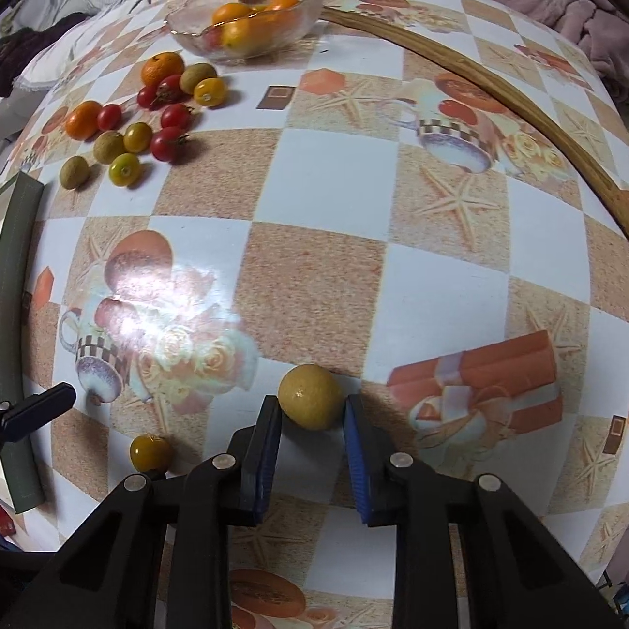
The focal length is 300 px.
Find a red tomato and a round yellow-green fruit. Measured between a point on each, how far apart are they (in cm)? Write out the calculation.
Red tomato: at (176, 114), depth ≈ 13.8 cm
Round yellow-green fruit: at (311, 396), depth ≈ 10.8 cm
Difference across the image ≈ 18.2 cm
Depth difference = 13.8 - 10.8 = 3.0 cm
Total distance = √(difference across the image² + depth difference²) = √(18.2² + 3.0²) = 18.4 cm
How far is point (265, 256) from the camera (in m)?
0.14
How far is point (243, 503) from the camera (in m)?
0.07
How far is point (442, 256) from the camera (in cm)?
12.9
